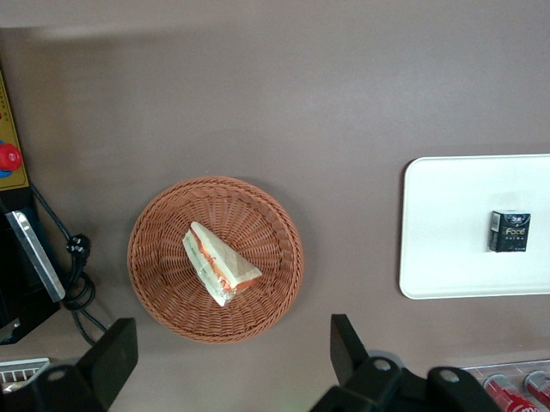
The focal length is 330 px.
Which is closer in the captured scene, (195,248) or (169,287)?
(195,248)

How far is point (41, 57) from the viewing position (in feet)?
1.763

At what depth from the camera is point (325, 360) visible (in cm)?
65.6

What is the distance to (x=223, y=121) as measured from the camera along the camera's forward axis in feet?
1.850

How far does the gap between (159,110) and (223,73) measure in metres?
0.124

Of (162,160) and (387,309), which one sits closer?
(162,160)

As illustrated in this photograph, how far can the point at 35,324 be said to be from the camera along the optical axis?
544 millimetres

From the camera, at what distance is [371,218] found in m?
0.603

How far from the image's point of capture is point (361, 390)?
3.69 inches

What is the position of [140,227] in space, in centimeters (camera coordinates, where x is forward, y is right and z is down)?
(54.5, -22.4, 2.9)

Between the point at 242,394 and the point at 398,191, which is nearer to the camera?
the point at 398,191

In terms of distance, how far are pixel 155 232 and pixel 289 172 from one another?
0.253 m

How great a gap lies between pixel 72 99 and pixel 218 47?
0.258 metres

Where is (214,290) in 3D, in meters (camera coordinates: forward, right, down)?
(0.499, -0.094, 0.120)

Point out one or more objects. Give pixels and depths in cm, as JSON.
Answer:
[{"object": "sandwich", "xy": [218, 264], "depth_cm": 50.6}, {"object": "tray", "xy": [448, 257], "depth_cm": 61.9}, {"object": "basket", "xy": [162, 231], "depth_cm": 58.3}]

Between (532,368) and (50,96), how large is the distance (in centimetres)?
102.8

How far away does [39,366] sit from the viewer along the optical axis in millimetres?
638

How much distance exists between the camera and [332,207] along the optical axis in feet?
1.958
